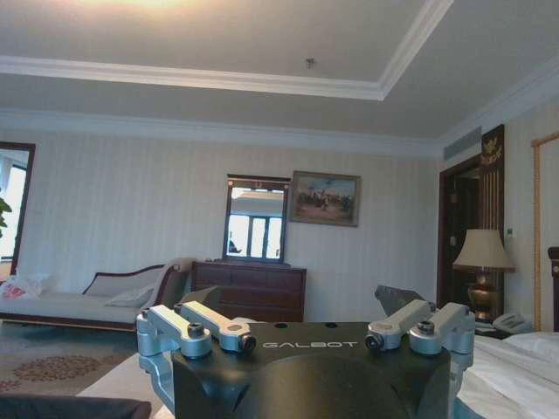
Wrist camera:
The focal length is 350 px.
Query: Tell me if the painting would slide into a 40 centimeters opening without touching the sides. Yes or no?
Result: no
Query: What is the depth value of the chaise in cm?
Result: 363 centimeters
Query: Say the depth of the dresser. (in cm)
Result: 342 centimeters
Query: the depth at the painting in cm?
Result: 402 centimeters
